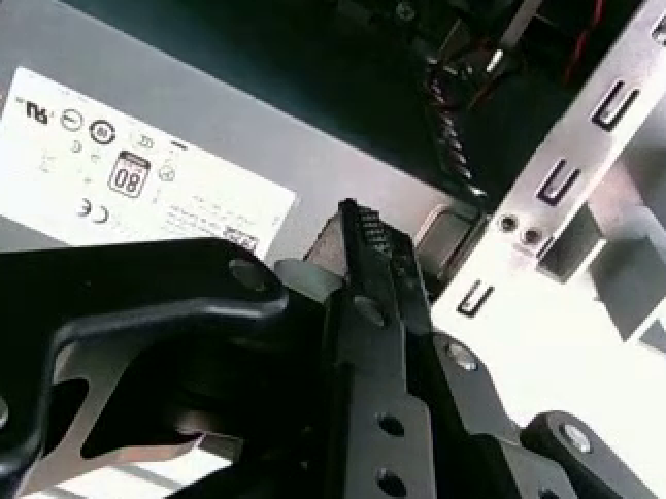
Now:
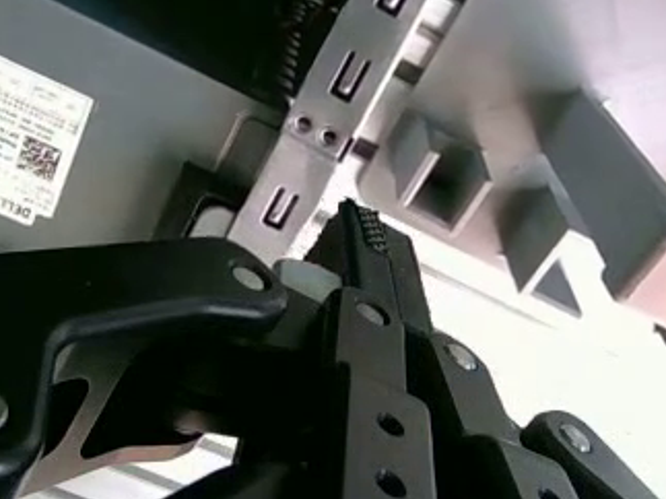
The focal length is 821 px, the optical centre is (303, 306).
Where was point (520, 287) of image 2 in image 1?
[625, 336]
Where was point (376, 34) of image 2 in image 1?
[588, 144]
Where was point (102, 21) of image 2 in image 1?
[313, 124]
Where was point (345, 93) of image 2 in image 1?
[551, 197]
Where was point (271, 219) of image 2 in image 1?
[464, 308]
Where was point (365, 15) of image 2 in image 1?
[580, 128]
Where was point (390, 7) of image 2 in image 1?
[605, 122]
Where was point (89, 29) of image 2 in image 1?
[301, 132]
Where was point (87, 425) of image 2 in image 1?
on the gripper
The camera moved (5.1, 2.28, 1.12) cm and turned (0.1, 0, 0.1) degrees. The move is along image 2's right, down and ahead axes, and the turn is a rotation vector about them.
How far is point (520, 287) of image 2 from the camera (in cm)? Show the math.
In image 1: (625, 336)
Lens distortion: small
Without the rotation = (625, 336) rotated by (-0.1, 0, -0.1) degrees = (625, 337)
Parallax in x = 625 - 520 = 105 px
Pixels from centre = 625 - 303 = 322 px
Depth = (focal length × move right - pixels from centre × move ahead) / parallax = (821 × 5.1 - 322 × 1.12) / 105 = (4187.1 - 360.64) / 105 = 3826.46 / 105 = 36.4 cm
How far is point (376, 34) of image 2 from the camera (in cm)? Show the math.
In image 1: (588, 144)
Lens distortion: small
Without the rotation = (588, 144) rotated by (-0.1, 0, -0.1) degrees = (588, 145)
Parallax in x = 588 - 376 = 212 px
Pixels from centre = 588 - 303 = 285 px
Depth = (focal length × move right - pixels from centre × move ahead) / parallax = (821 × 5.1 - 285 × 1.12) / 212 = (4187.1 - 319.2) / 212 = 3867.9 / 212 = 18.2 cm
